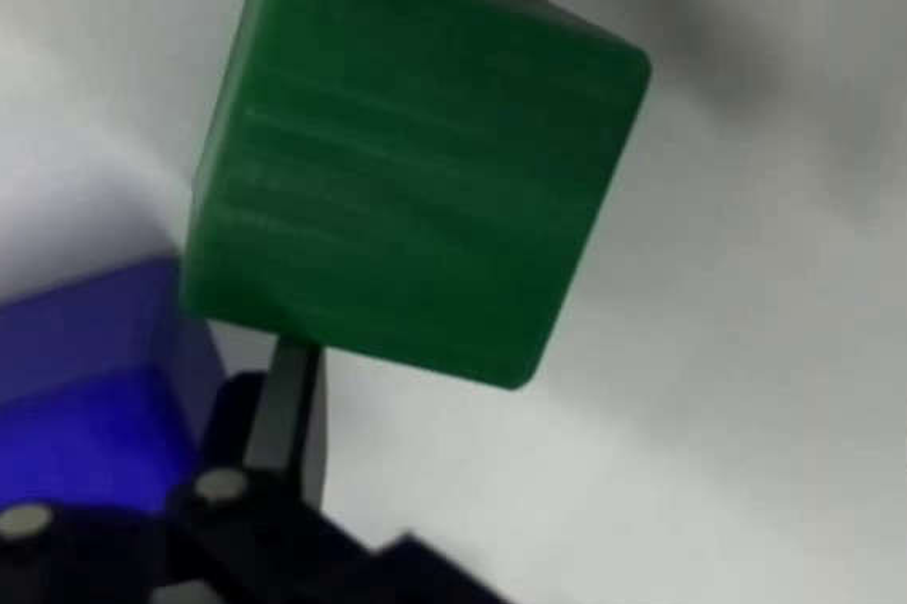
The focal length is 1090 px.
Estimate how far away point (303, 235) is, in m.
0.14
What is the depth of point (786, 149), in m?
0.20
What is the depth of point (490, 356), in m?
0.15
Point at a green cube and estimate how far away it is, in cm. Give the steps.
Location: (421, 149)
Edge pixels: (218, 107), (588, 230)
Size in the image = sqrt((588 - 218)**2 + (230 - 107)**2) = 390 px
True size ~ 5.1 cm
Distance from the camera = focal length * true size / size in the image = 1090 * 5.1 / 390 = 14.3 cm
